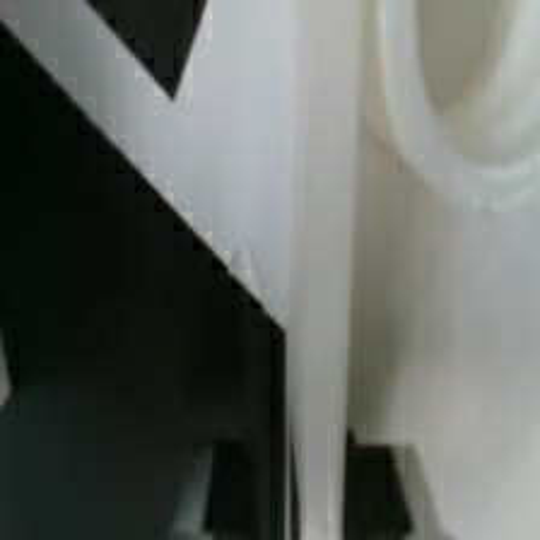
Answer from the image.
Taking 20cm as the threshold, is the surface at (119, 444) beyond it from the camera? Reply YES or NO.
NO.

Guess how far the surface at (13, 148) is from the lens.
In this image, the depth of the surface at (13, 148) is roughly 7.8cm.

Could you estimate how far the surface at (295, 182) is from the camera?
The estimated depth of the surface at (295, 182) from the camera is 7.7cm.

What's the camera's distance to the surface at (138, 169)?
The surface at (138, 169) appears at a camera distance of 8.0cm.

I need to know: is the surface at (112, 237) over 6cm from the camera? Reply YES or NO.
YES.

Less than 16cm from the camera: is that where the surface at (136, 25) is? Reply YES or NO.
YES.

